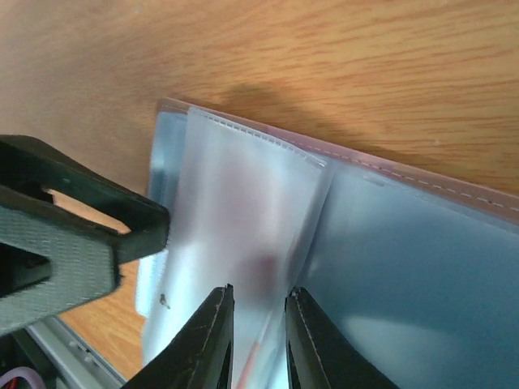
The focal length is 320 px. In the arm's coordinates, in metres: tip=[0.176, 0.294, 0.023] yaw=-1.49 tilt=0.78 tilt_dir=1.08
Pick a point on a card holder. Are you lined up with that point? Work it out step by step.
Card holder: pixel (411, 267)
Where the gripper would land if it went straight down: (278, 295)
Gap right in the image ~ 0.038 m
Gap up in the image ~ 0.016 m
Image right, in the arm's axes = (cos(yaw), sin(yaw)) = (cos(-1.49), sin(-1.49)) = (0.081, -0.997)
Image up, in the arm's axes = (-sin(yaw), cos(yaw)) = (0.997, 0.081)
Move = gap right * image right + gap up * image up = 0.038 * (0.081, -0.997) + 0.016 * (0.997, 0.081) = (0.019, -0.037) m
Target = tip + move = (0.176, 0.294) + (0.019, -0.037) = (0.195, 0.257) m
Distance to move = sqrt(0.019**2 + (-0.037)**2) = 0.042 m
Lined up (within 0.02 m)? 0.042 >= 0.02, so no
